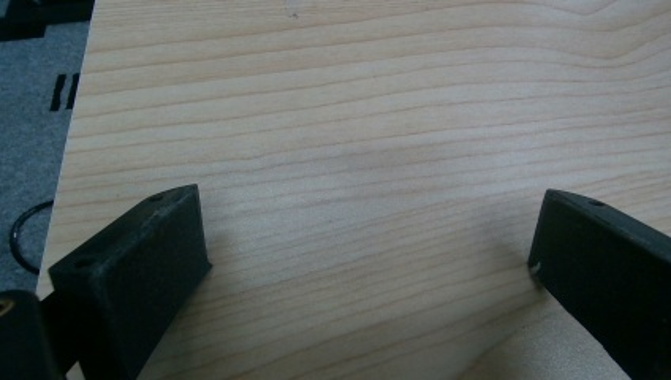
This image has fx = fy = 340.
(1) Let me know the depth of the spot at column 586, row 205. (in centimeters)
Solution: The camera is separated from the spot at column 586, row 205 by 7.3 centimeters.
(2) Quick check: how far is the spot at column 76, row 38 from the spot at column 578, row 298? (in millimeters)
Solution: Measured in 3D, the distance from the spot at column 76, row 38 to the spot at column 578, row 298 is 1526 millimeters.
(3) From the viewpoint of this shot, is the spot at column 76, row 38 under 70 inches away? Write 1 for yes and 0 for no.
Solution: 1
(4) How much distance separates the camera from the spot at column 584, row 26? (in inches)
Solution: Relative to the camera, the spot at column 584, row 26 sits at a depth of 5.5 inches.
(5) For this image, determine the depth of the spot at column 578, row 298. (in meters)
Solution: The distance between the lens and the spot at column 578, row 298 is 0.074 meters.
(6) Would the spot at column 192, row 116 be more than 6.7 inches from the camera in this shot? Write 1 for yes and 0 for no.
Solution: 0
